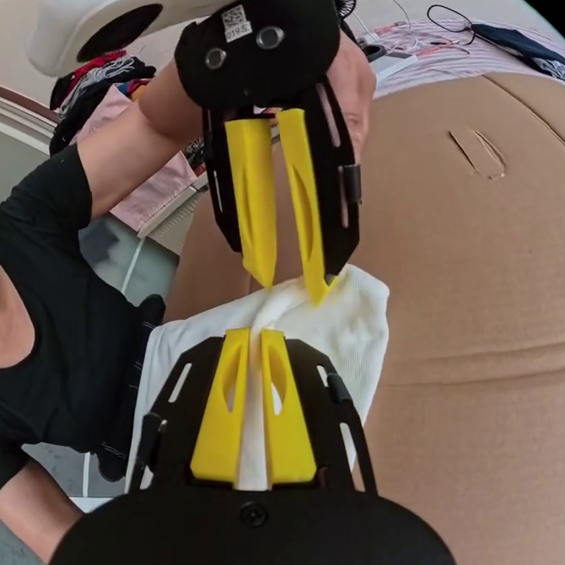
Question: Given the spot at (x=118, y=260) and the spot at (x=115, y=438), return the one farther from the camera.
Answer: the spot at (x=118, y=260)

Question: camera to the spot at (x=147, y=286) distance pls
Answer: ~177 centimeters

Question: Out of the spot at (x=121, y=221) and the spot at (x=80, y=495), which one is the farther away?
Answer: the spot at (x=121, y=221)

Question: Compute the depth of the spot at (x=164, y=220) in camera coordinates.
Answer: ~150 centimeters

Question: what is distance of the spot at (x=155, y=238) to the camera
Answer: ~165 centimeters

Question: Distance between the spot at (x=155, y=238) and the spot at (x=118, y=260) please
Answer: ~39 centimeters

